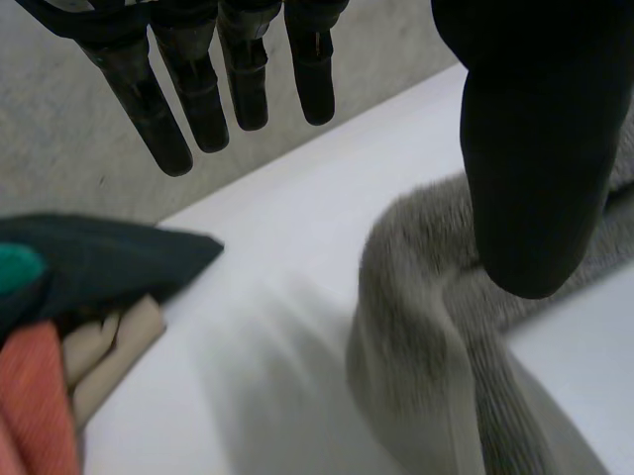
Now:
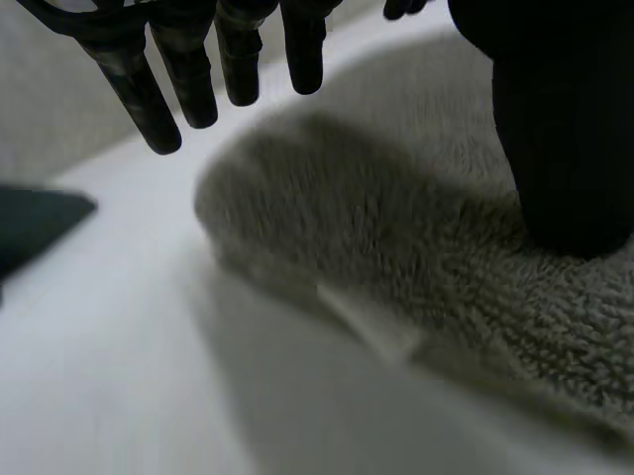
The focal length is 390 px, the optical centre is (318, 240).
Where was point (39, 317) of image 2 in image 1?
[208, 335]
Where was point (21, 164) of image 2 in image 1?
[134, 208]
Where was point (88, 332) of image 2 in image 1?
[261, 347]
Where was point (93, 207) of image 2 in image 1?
[222, 247]
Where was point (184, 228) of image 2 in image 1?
[319, 265]
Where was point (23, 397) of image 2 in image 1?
[223, 396]
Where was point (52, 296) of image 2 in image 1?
[212, 319]
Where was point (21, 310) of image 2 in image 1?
[188, 330]
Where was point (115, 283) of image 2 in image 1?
[270, 310]
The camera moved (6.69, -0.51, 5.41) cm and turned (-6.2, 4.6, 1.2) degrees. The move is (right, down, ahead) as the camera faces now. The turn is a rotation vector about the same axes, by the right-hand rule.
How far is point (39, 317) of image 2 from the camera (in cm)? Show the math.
Match in image 1: (208, 335)
Lens distortion: small
Corrected for the turn = (208, 335) rotated by (6.2, -4.6, -1.2) degrees = (178, 296)
Shift in x = 178 - 39 = 139 px
Pixels from centre = 178 - 318 = -140 px
Depth = (focal length * move right - pixels from centre * move ahead) / shift = (390 * 6.69 - (-140) * 5.41) / 139 = (2609.1 - (-757.4)) / 139 = 3366.5 / 139 = 24.2 cm
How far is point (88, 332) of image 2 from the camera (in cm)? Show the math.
Match in image 1: (261, 347)
Lens distortion: small
Corrected for the turn = (261, 347) rotated by (6.2, -4.6, -1.2) degrees = (232, 305)
Shift in x = 232 - 88 = 144 px
Pixels from centre = 232 - 318 = -86 px
Depth = (focal length * move right - pixels from centre * move ahead) / shift = (390 * 6.69 - (-86) * 5.41) / 144 = (2609.1 - (-465.26)) / 144 = 3074.36 / 144 = 21.3 cm
